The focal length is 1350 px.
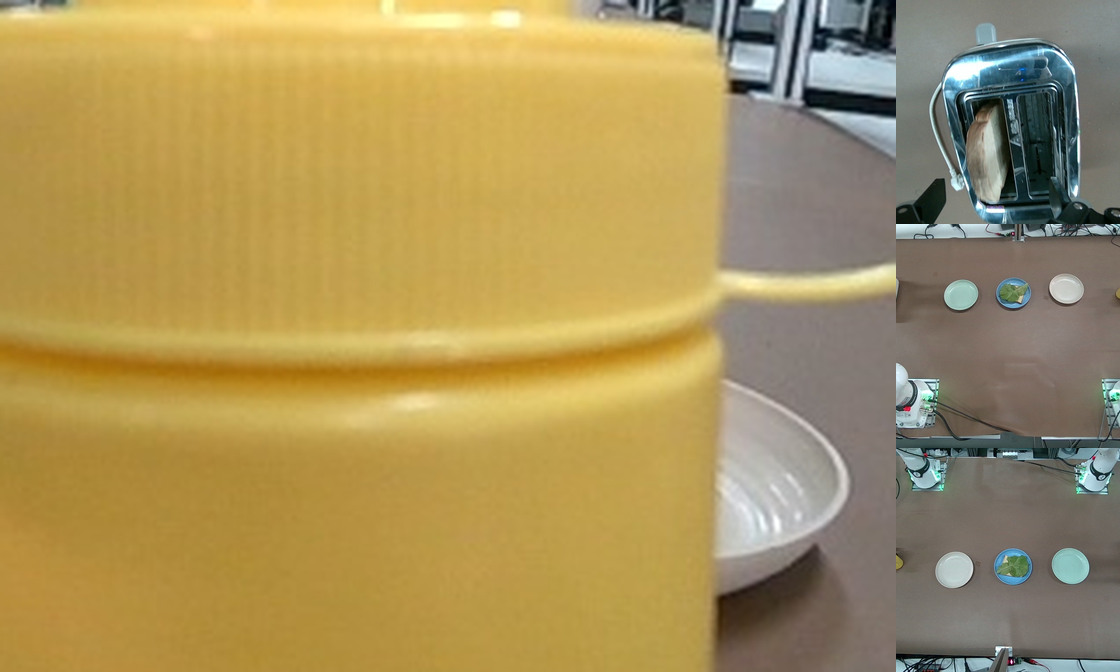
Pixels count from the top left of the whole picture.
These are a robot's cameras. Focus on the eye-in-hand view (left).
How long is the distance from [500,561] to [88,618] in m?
0.023

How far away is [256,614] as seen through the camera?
0.074 metres

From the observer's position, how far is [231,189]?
7.1 centimetres

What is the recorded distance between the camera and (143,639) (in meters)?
0.076

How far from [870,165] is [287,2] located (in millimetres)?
1309

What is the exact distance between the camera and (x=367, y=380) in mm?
73

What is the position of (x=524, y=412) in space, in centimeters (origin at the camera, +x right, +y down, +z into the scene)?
(0.4, 0.4, 7.6)

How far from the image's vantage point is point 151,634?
0.249 feet

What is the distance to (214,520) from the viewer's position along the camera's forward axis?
73 millimetres

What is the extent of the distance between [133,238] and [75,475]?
0.014 meters

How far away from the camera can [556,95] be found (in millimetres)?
75

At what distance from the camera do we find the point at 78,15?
0.239 ft

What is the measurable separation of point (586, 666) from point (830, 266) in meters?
0.799

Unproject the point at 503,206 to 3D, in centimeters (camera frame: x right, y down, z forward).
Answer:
(0.3, -0.7, 7.5)
